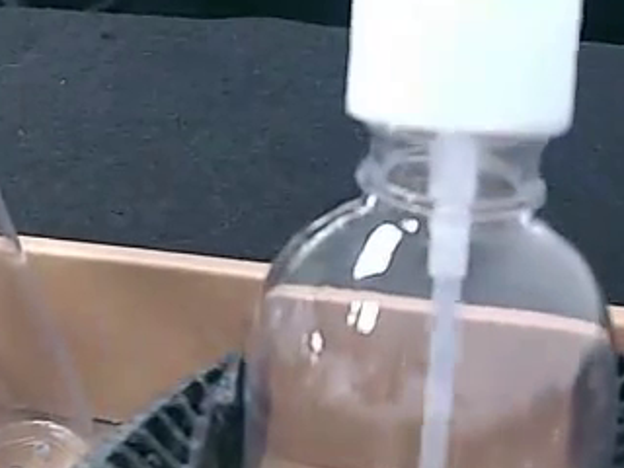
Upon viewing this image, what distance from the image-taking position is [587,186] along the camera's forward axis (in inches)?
10.11

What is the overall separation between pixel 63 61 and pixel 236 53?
0.068 m

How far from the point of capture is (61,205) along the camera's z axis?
273mm

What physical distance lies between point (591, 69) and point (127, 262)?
0.644 ft

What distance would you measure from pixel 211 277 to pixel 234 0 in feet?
1.745

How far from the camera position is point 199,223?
26.0 cm

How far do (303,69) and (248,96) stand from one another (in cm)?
2.5

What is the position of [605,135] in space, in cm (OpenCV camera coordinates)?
(9.3, -3.1, 27.6)

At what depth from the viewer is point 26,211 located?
0.272 m

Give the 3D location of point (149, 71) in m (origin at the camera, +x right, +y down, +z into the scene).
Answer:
(-0.060, -0.060, 0.331)

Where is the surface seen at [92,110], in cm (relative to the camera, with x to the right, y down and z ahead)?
(-7.7, -4.3, 31.4)

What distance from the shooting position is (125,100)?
1.038ft

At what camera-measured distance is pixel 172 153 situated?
289 mm

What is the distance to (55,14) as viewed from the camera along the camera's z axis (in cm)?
37.7

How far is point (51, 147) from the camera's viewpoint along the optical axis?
0.980 feet

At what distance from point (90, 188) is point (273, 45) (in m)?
0.099

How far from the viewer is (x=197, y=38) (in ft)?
1.141

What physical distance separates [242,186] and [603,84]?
12.8 centimetres
